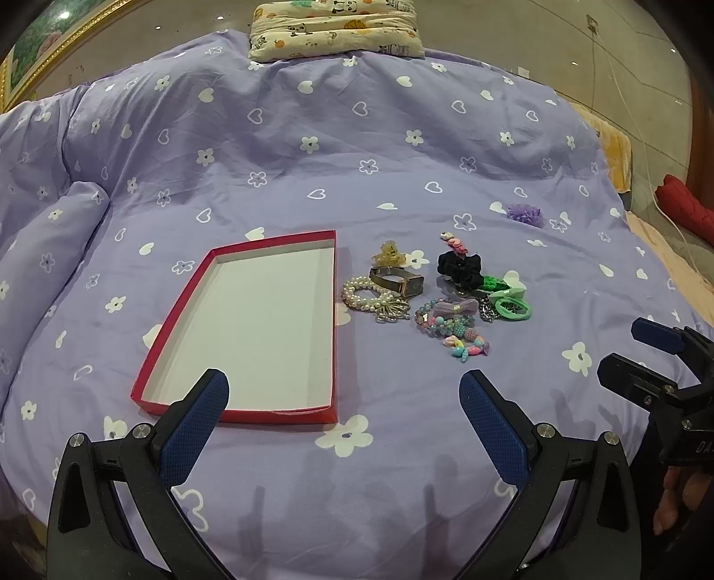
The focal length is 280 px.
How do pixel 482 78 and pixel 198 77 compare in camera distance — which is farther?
pixel 482 78

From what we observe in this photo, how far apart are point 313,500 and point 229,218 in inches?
19.38

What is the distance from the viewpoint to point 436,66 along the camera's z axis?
0.507 meters

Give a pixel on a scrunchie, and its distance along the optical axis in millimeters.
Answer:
(526, 214), 417 millimeters

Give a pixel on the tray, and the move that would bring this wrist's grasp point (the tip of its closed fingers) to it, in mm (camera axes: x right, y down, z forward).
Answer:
[214,321], offset (-162, 0, 187)

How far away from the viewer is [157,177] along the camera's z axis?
19.83 inches

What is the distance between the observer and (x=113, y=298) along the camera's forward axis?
1.157 feet

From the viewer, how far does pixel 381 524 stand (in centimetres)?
12.7

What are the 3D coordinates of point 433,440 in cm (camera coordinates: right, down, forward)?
(6.5, 10.7, 17.3)

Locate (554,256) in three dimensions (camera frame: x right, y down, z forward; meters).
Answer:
(0.344, -0.061, 0.353)

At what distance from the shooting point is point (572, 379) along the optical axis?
185 mm

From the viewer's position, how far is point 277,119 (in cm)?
50.5

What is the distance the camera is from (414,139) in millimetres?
556

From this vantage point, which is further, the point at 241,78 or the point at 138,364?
the point at 241,78

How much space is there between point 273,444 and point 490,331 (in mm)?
239

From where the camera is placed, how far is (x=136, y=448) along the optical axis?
5.2 centimetres

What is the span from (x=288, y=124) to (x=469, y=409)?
61.7cm

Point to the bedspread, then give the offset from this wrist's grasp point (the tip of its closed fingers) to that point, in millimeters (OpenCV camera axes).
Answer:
[357,134], offset (29, -396, 422)

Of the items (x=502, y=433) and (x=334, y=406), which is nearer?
(x=502, y=433)

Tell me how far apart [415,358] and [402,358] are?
0.47 inches
